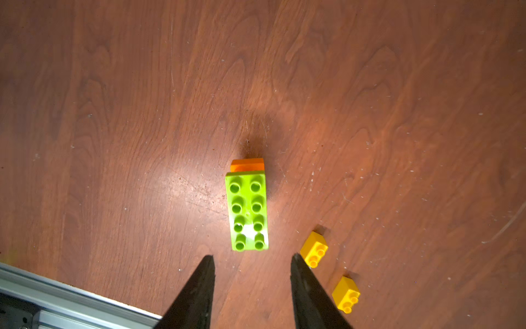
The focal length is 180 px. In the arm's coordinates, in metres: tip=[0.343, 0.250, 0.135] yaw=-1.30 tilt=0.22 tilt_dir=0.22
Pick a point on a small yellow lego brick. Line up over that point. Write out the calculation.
Small yellow lego brick: at (315, 247)
Going straight down, the gripper lands at: (254, 211)
Offset right in the picture ≈ 0.070 m
Offset up in the picture ≈ -0.069 m
Picture right, in the arm's axes = (cos(yaw), sin(yaw)) = (cos(-1.30), sin(-1.30)) = (0.267, -0.964)
Picture up, in the arm's axes = (-sin(yaw), cos(yaw)) = (0.964, 0.267)
Move = offset right × picture right + offset up × picture up = 0.070 × (0.267, -0.964) + (-0.069) × (0.964, 0.267) = (-0.048, -0.086) m
Goal = tip + move = (0.343, 0.250) + (-0.048, -0.086) = (0.295, 0.164) m
Distance to move = √((-0.048)² + (-0.086)²) = 0.098 m
Lined up before the move (within 0.02 m)? 0.098 ≥ 0.02, so no
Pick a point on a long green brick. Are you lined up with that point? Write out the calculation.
Long green brick: at (245, 184)
Going straight down, the gripper lands at: (254, 211)
Offset right in the picture ≈ -0.008 m
Offset up in the picture ≈ 0.021 m
Picture right, in the arm's axes = (cos(yaw), sin(yaw)) = (cos(-1.30), sin(-1.30)) = (0.267, -0.964)
Picture up, in the arm's axes = (-sin(yaw), cos(yaw)) = (0.964, 0.267)
Move = offset right × picture right + offset up × picture up = -0.008 × (0.267, -0.964) + 0.021 × (0.964, 0.267) = (0.018, 0.013) m
Goal = tip + move = (0.343, 0.250) + (0.018, 0.013) = (0.361, 0.263) m
Distance to move = √(0.018² + 0.013²) = 0.022 m
Lined up (within 0.02 m)? 0.022 ≥ 0.02, so no
